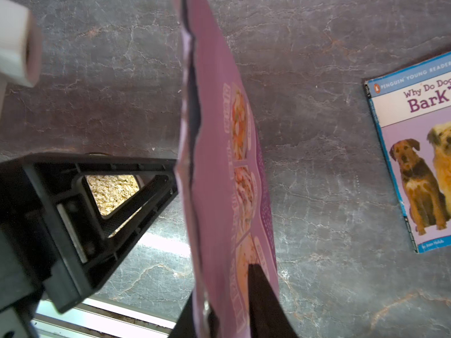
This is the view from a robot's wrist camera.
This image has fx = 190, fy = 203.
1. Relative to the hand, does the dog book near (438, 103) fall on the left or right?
right
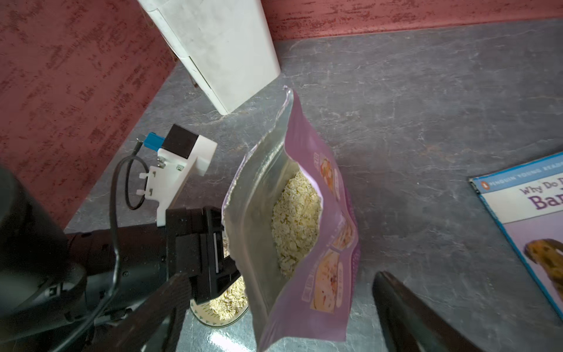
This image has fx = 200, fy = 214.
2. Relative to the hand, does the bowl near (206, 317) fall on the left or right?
left
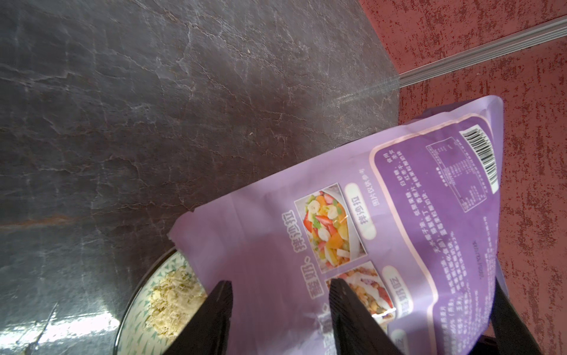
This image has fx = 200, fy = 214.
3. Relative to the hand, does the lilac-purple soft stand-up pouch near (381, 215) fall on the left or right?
right
